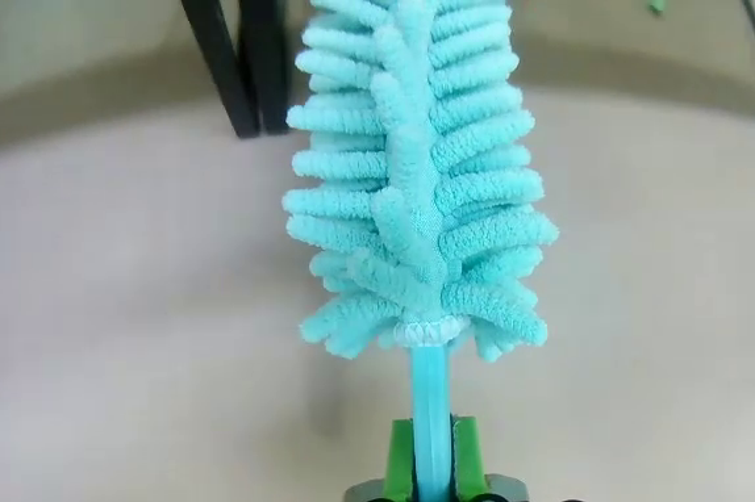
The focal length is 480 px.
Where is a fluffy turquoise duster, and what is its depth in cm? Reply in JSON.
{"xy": [428, 229], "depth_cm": 10.5}
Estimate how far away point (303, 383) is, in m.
0.225
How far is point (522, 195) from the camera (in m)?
0.109
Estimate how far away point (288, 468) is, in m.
0.226
